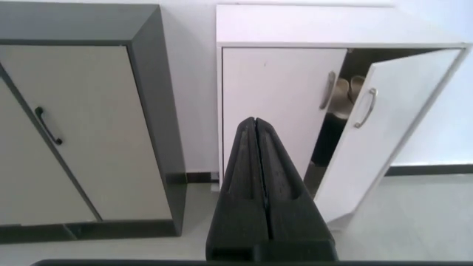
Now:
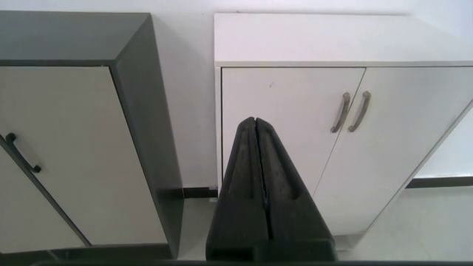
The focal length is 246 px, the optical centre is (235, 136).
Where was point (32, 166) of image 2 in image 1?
[55, 139]
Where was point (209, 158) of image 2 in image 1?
[211, 143]
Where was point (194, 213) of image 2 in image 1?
[197, 197]
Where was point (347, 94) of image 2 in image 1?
[332, 73]
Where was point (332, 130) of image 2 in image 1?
[321, 107]
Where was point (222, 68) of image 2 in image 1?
[223, 48]
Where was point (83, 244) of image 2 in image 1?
[95, 219]
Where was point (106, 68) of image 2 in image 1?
[124, 47]
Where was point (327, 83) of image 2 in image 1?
[314, 62]
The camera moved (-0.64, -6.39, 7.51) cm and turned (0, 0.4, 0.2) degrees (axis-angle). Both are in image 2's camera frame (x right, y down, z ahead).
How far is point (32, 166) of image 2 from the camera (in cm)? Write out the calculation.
In image 1: (55, 139)
Lens distortion: small
Corrected for the turn = (55, 139) rotated by (0, -0.4, -0.2) degrees = (52, 140)
Disparity in y = 140 - 166 = -26 px
Pixels from centre = 140 - 136 = 4 px
Depth = (focal length · move down - pixels from centre · move ahead) / disparity = (246 · (-6.39) - 4 · 7.51) / (-26) = (-1571.94 - 30.04) / (-26) = -1601.98 / (-26) = 61.6 cm
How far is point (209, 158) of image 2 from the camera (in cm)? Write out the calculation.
In image 1: (211, 143)
Lens distortion: small
Corrected for the turn = (211, 143) rotated by (0, -0.4, -0.2) degrees = (209, 143)
Disparity in y = 143 - 158 = -15 px
Pixels from centre = 143 - 136 = 7 px
Depth = (focal length · move down - pixels from centre · move ahead) / disparity = (246 · (-6.39) - 7 · 7.51) / (-15) = (-1571.94 - 52.57) / (-15) = -1624.51 / (-15) = 108.3 cm
